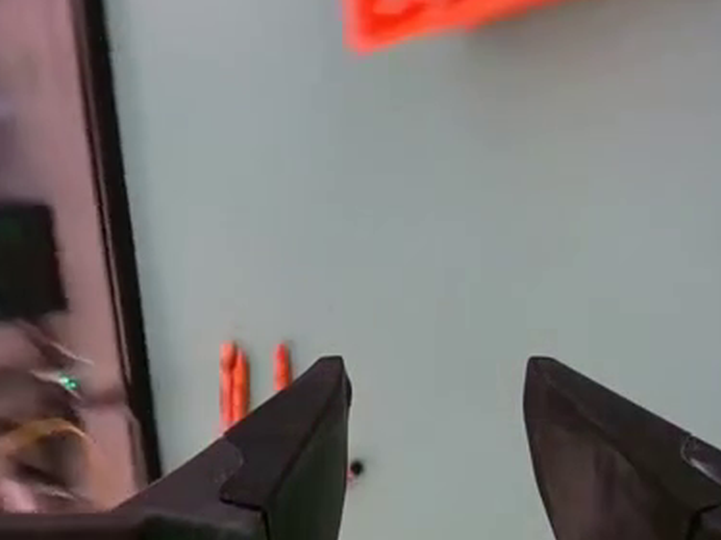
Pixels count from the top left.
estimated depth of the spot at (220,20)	13.6 inches
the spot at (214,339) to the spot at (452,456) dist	7.0 inches
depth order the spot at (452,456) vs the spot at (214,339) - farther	the spot at (214,339)
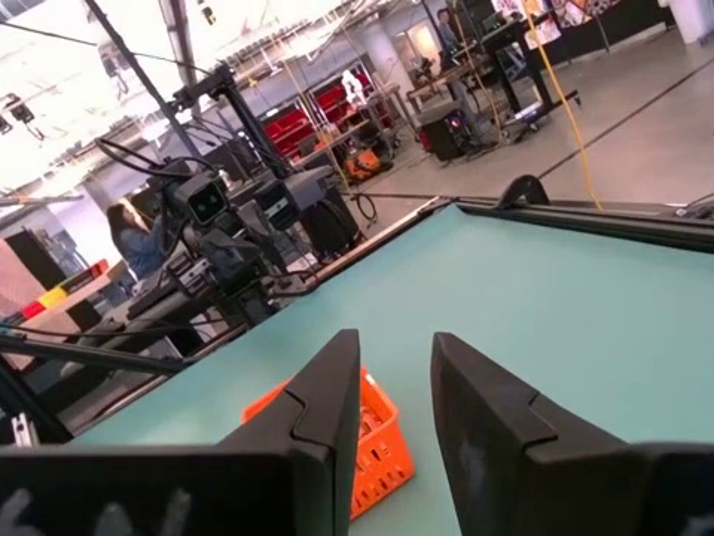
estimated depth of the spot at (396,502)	12.5 inches
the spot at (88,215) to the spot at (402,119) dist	123.4 inches
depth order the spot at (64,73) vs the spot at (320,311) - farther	the spot at (64,73)
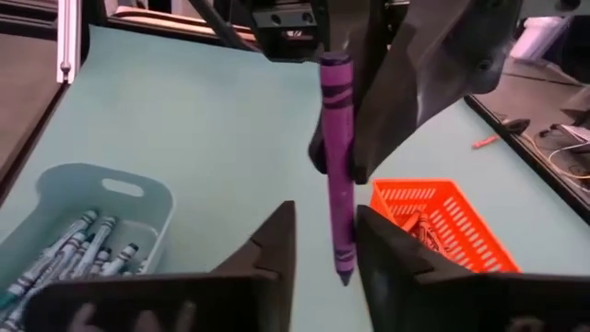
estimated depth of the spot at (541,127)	114.8 inches
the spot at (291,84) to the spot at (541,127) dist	133.6 inches
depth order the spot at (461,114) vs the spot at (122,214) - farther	the spot at (461,114)
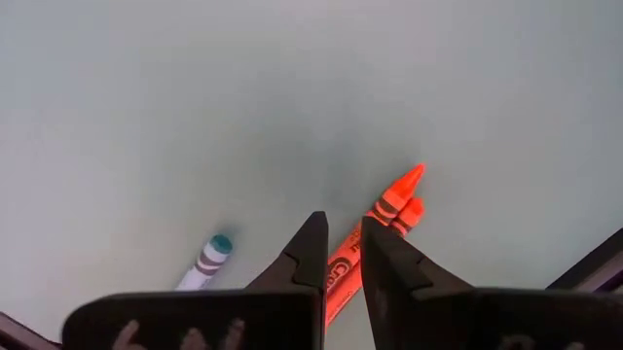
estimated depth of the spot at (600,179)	5.1 inches
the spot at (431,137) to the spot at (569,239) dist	3.4 inches
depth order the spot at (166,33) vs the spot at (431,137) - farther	the spot at (431,137)
